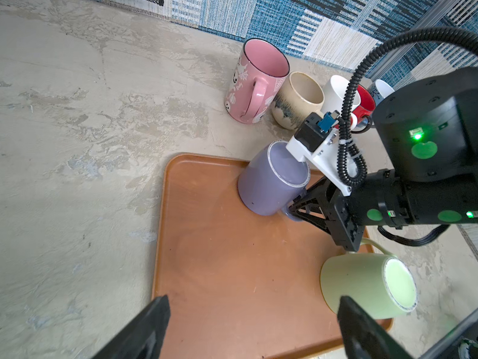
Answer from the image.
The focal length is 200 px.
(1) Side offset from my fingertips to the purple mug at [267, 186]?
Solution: right: 2.1 cm
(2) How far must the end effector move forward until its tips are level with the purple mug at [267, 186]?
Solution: approximately 18.1 cm
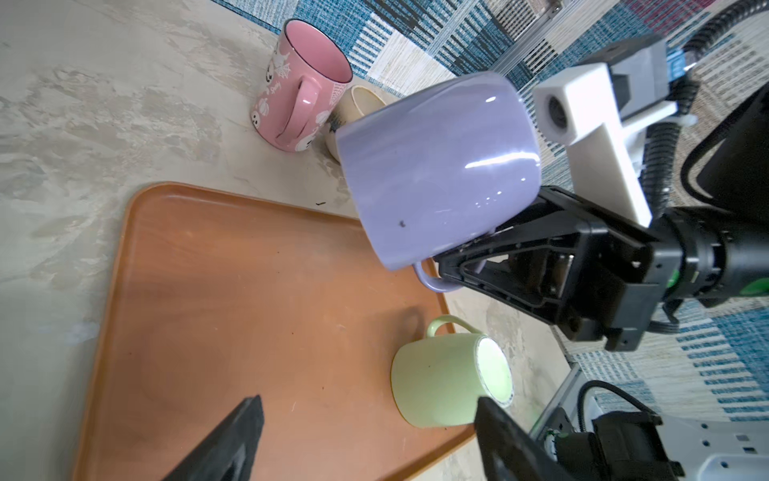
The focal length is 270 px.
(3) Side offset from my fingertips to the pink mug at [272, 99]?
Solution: left: 10.6 cm
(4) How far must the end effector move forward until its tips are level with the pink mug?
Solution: approximately 28.2 cm
